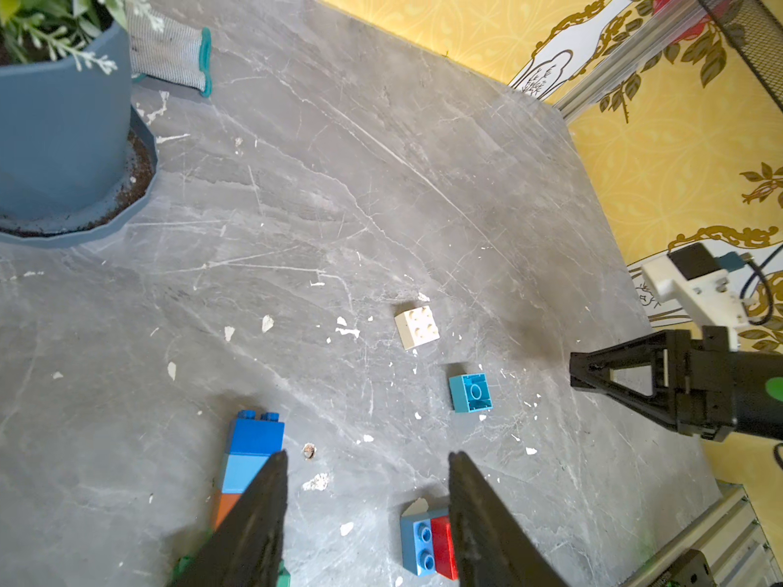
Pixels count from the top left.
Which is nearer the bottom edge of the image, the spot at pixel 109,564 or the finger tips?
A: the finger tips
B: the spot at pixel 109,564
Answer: B: the spot at pixel 109,564
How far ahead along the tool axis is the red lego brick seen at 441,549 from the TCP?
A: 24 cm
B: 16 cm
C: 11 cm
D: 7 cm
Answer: D: 7 cm
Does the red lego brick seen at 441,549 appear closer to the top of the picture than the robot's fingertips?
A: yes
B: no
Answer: B: no
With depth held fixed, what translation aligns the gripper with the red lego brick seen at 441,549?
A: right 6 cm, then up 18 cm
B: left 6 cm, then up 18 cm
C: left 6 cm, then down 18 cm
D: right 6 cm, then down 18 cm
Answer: D: right 6 cm, then down 18 cm
